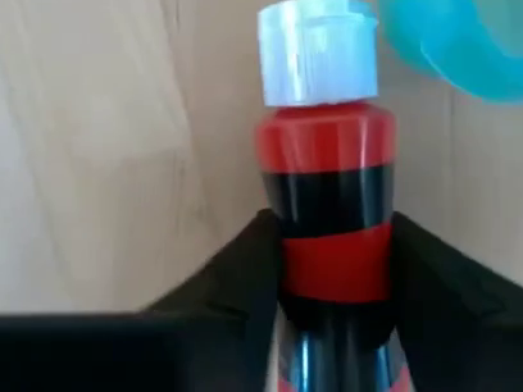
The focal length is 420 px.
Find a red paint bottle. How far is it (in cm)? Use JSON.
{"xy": [327, 133], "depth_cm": 8.5}
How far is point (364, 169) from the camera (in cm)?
8.7
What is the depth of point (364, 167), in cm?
8.7
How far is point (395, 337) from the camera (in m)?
0.094
